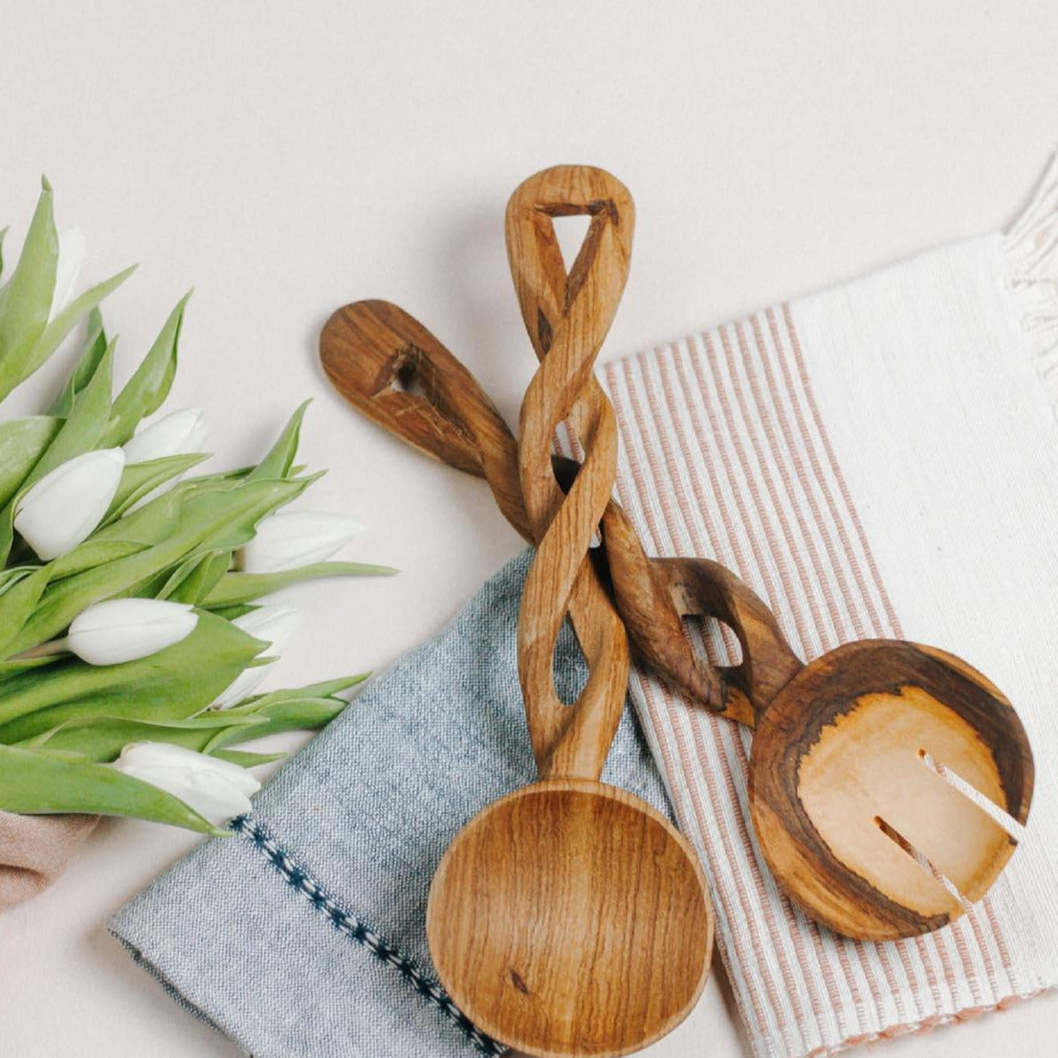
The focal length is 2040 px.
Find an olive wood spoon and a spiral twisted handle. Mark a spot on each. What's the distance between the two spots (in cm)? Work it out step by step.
Olive wood spoon: at (568, 843), depth ≈ 67.7 cm
Spiral twisted handle: at (591, 417), depth ≈ 71.8 cm
Difference in the image plane ≈ 14.5 cm
Depth difference = 71.8 − 67.7 = 4.1 cm
Distance = √(difference in the image plane² + depth difference²) = √(14.5² + 4.1²) = 15.1 cm
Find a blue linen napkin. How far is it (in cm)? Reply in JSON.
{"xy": [364, 889], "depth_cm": 70.4}
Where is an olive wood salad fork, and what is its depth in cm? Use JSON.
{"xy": [825, 726], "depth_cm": 69.2}
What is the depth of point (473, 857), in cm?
67.5
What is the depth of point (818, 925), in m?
0.696
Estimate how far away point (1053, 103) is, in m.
0.796
